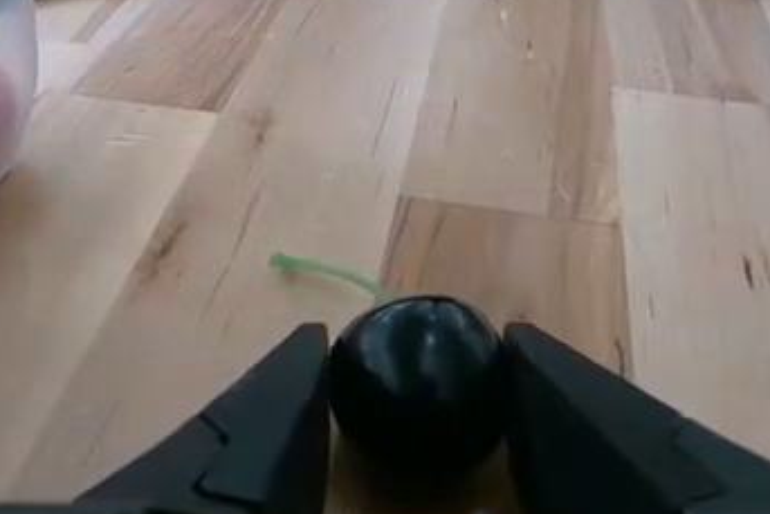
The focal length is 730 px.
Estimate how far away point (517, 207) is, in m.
0.14
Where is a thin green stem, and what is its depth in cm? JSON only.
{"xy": [310, 265], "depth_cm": 13.1}
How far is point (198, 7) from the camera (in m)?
0.20
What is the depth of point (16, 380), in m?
0.11
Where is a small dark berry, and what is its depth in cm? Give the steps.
Pixel: (416, 382)
Opposite edges: (416, 297), (416, 483)
Size in pixels = 483 - 297 = 186 px
Physical size ~ 2.5 cm
Depth = focal length * physical size / size in pixels = 730 * 2.5 / 186 = 9.8 cm
